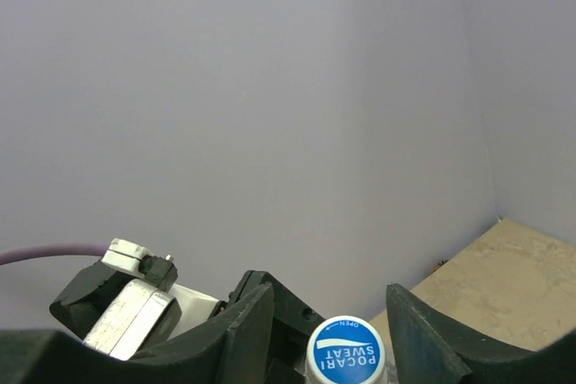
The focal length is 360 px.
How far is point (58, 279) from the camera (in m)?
0.572
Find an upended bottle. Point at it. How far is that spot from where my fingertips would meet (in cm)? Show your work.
Where the fingertips would meet: at (329, 294), depth: about 14.6 cm
Upended bottle: at (347, 371), depth: about 13.1 cm
Forward = object depth - fingertip depth = 13.1 - 14.6 = -1.5 cm
Right of the fingertips: about 0.7 cm
Down from the fingertips: about 2.5 cm
Distance = sqrt(forward^2 + right^2 + down^2) = sqrt((-1.5)^2 + 0.7^2 + 2.5^2) = 3.0 cm
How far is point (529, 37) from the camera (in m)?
0.642
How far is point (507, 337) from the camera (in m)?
0.695
